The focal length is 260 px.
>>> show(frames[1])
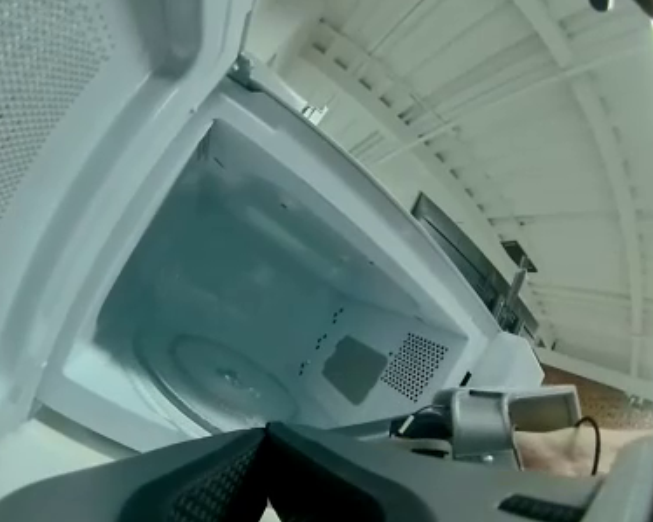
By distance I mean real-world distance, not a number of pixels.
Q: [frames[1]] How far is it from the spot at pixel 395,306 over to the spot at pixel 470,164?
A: The segment joining the spot at pixel 395,306 and the spot at pixel 470,164 has a length of 2.755 m.
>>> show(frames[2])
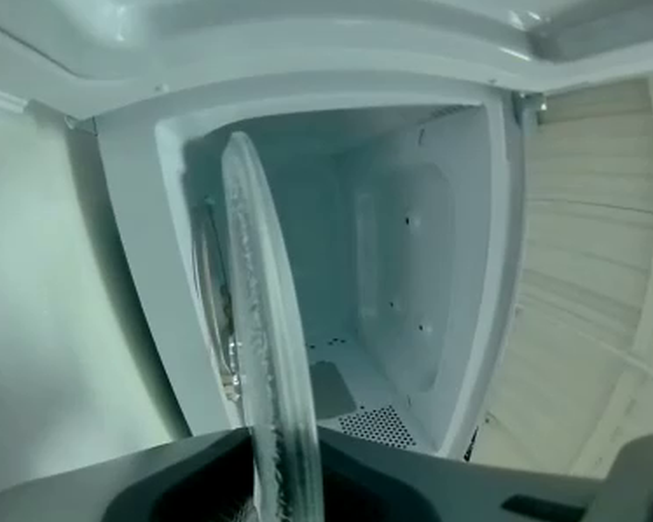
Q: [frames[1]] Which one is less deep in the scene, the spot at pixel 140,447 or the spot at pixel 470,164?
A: Out of the spot at pixel 140,447 and the spot at pixel 470,164, closest to the camera is the spot at pixel 140,447.
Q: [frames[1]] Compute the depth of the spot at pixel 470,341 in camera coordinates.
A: The range from the camera to the spot at pixel 470,341 is 0.251 m.
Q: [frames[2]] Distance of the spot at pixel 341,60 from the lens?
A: The camera is separated from the spot at pixel 341,60 by 0.100 m.
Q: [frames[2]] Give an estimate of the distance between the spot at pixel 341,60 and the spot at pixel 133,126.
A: The distance separating the spot at pixel 341,60 and the spot at pixel 133,126 is roughly 0.093 m.
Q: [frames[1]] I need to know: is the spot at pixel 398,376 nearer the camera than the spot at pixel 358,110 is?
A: yes
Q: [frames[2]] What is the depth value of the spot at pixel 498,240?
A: From where the picture was taken, the spot at pixel 498,240 is about 0.170 m away.
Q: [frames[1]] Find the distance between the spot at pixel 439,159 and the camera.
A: The spot at pixel 439,159 is at a depth of 2.711 m.
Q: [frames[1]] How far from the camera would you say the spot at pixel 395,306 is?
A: From where the picture was taken, the spot at pixel 395,306 is about 0.337 m away.
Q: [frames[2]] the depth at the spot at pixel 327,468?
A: Seen from the camera, the spot at pixel 327,468 lies at a depth of 0.070 m.
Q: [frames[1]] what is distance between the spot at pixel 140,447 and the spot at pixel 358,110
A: Measured point to point, the spot at pixel 140,447 and the spot at pixel 358,110 are 2.875 m apart.
